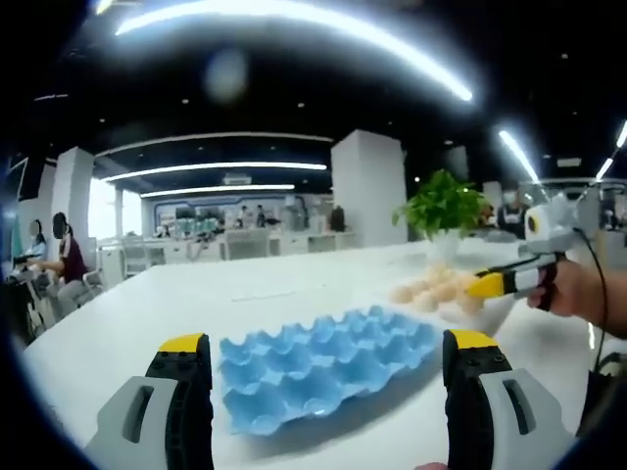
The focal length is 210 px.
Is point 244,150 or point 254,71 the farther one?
point 244,150

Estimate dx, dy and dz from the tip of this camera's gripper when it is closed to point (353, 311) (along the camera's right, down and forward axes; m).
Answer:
(0.045, 0.057, 0.163)

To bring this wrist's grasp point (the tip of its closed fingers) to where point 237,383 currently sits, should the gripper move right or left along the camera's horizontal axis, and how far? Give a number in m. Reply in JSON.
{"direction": "left", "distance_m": 0.079}

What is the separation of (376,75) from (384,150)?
1551 millimetres

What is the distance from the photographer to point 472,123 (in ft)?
9.083

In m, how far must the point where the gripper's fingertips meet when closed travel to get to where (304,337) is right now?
0.110

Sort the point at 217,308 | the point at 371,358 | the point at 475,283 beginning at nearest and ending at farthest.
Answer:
the point at 371,358
the point at 475,283
the point at 217,308

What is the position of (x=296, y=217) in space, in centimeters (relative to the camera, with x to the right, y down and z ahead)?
(-47.9, -34.2, 358.4)

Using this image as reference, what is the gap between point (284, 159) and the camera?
4755mm

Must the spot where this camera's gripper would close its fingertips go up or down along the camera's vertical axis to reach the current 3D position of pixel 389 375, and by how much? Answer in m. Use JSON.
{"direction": "down", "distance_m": 0.067}

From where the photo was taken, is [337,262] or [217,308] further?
[337,262]

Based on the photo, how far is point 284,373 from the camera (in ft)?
0.495

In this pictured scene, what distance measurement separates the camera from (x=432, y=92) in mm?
2222

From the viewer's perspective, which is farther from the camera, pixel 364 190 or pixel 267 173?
pixel 267 173

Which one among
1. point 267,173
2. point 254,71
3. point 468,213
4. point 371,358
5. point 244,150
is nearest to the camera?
point 371,358

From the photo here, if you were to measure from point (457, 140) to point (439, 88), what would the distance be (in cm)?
173.0

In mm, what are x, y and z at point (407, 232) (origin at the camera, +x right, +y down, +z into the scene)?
(1519, -92, 3597)

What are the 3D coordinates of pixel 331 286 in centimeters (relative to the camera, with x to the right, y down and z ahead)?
(2.0, 12.7, 53.2)

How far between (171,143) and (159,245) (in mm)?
2224

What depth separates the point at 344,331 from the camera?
22.4 cm

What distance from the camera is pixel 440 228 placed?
26.04 inches

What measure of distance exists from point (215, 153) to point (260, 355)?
15.621 ft

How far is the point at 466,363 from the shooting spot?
0.062m

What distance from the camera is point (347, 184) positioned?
3.717 meters

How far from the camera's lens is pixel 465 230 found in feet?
2.247

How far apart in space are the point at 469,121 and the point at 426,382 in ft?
14.302

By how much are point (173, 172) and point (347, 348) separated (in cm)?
584.6
